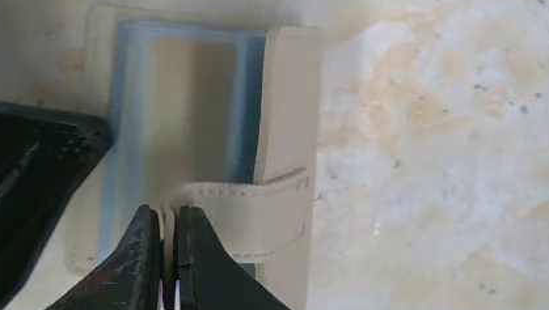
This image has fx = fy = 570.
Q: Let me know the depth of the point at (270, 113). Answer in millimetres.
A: 196
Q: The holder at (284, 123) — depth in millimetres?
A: 202
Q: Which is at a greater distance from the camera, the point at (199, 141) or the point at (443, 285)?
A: point at (443, 285)
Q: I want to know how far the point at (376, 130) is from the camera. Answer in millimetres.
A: 231
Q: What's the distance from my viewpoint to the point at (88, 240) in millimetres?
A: 217
